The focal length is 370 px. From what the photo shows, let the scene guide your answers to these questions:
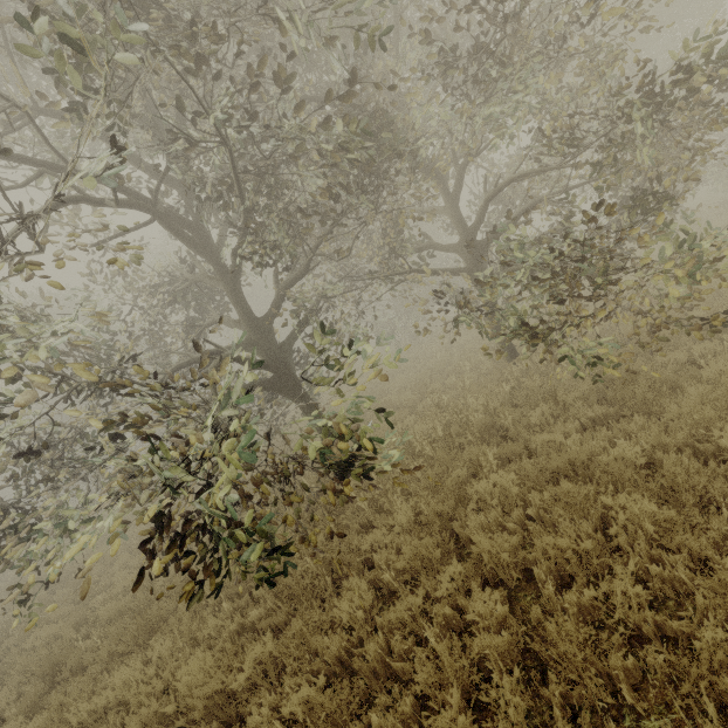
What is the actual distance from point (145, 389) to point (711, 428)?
6834 mm

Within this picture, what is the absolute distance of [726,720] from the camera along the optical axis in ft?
8.44

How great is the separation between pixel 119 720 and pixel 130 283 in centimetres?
934

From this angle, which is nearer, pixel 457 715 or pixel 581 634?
pixel 457 715

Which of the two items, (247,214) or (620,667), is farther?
(247,214)

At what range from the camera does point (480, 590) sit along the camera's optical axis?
13.3 ft

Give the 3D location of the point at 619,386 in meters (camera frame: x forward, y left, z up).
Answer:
(6.15, -4.18, -0.37)

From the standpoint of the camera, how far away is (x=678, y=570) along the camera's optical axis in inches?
134

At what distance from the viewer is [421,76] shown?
568 centimetres

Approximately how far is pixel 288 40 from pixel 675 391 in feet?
33.5

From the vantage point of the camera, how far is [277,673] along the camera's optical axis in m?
4.66

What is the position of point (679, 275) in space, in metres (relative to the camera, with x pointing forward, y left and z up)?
(4.49, -3.77, 1.06)

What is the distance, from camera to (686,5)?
15.1m

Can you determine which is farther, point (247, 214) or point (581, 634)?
point (247, 214)

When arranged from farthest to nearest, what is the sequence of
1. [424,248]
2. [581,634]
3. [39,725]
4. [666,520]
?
[424,248] > [39,725] > [666,520] > [581,634]

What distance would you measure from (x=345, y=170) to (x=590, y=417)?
6389 mm

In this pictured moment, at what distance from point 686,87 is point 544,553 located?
251 inches

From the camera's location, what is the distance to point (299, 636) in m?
4.56

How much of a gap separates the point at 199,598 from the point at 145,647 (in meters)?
4.93

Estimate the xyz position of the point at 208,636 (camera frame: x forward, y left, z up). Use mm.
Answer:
(5814, 2422, -4239)

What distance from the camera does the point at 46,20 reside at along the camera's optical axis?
110 inches

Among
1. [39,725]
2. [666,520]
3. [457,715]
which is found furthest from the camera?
[39,725]

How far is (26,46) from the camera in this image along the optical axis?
277cm
